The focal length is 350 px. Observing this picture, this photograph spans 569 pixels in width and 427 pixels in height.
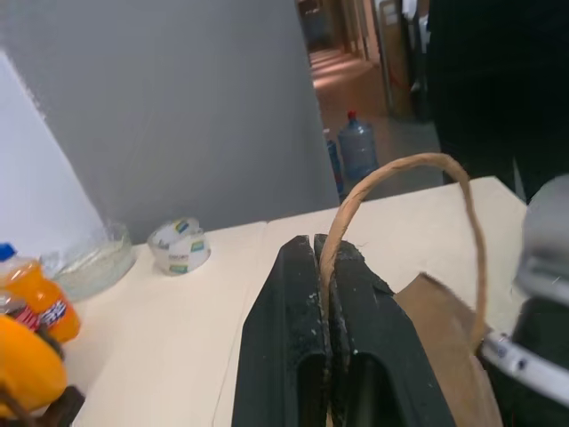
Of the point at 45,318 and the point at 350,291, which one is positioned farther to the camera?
the point at 45,318

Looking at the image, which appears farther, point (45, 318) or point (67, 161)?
point (67, 161)

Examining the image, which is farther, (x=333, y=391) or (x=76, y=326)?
(x=76, y=326)

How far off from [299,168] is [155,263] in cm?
44.0

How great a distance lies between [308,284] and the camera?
0.068 metres

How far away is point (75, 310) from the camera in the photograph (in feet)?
1.768

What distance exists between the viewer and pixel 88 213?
0.725 m

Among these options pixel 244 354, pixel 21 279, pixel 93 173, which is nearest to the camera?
pixel 244 354

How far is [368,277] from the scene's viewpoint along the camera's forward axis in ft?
0.234

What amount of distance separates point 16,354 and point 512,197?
61.0 centimetres

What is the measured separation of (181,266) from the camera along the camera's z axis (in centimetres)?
54.5

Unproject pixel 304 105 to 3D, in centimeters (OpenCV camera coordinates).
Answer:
(5.2, -27.3, 86.7)

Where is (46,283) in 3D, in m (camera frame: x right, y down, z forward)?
(-0.308, 0.089, 0.450)

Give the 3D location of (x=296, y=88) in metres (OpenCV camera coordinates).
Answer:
(0.031, -0.303, 0.832)

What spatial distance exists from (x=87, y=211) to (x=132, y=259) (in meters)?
0.192

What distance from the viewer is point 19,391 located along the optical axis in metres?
0.320

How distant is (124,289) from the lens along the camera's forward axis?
56.0 cm

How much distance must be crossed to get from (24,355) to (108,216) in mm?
489

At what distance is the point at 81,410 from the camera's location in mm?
365

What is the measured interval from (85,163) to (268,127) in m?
0.397

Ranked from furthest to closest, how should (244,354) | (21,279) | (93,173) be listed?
1. (93,173)
2. (21,279)
3. (244,354)

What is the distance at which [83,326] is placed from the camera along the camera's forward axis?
49.6cm
